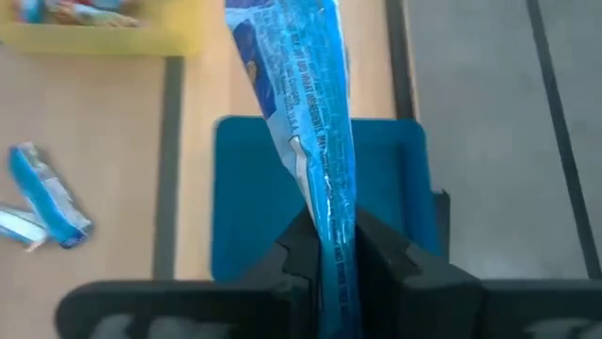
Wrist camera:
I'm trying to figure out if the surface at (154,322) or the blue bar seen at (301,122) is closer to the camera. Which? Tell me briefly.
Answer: The surface at (154,322) is closer to the camera.
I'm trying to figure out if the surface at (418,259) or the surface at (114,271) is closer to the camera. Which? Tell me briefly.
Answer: The surface at (418,259) is closer to the camera.
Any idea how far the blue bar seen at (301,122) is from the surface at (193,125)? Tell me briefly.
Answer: That's roughly 35.8 cm.
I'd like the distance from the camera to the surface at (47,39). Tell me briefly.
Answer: Approximately 36.7 cm.
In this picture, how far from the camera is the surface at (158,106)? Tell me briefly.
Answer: Approximately 41.1 cm.
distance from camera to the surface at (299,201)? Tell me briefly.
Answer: I'd estimate 40.4 cm.
